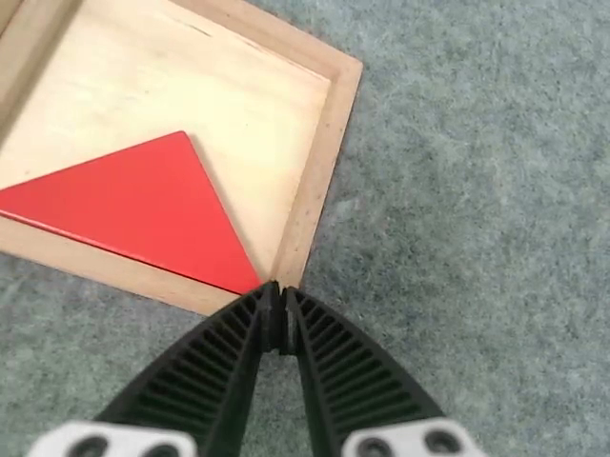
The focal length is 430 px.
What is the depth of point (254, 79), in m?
0.178
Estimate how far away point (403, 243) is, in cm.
18.6
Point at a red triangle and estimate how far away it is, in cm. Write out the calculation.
Position in the image: (134, 224)
Endpoints: (124, 255), (163, 136)
Apparent span = √((163 - 124)² + (255 - 136)²) = 125 px
True span ≈ 4.4 cm
Distance from the camera = focal length · true span / apparent span = 430 · 4.4 / 125 = 15.1 cm
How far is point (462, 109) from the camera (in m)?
0.212
